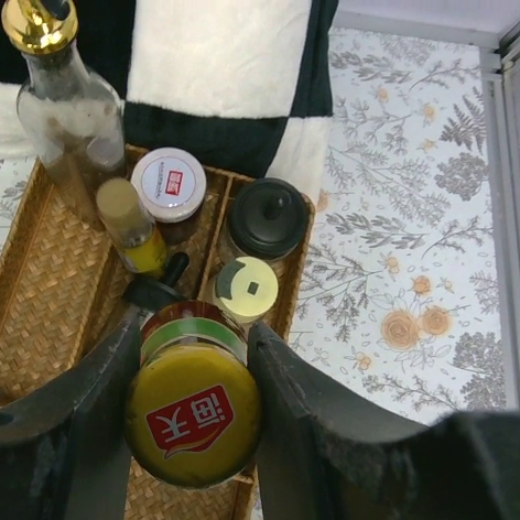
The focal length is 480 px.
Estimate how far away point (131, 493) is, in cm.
42.1
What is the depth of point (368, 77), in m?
0.551
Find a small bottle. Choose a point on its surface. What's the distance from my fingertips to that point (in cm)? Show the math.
Where the fingertips would meet: at (193, 328), depth: about 14.9 cm
Small bottle: at (128, 220), depth: about 32.3 cm
Forward = object depth - fingertip depth = 32.3 - 14.9 = 17.4 cm
Right of the fingertips: about -4.5 cm
Down from the fingertips: about -5.2 cm
Straight-line distance = sqrt(forward^2 + right^2 + down^2) = sqrt(17.4^2 + (-4.5)^2 + (-5.2)^2) = 18.7 cm
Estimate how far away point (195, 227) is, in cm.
45.7
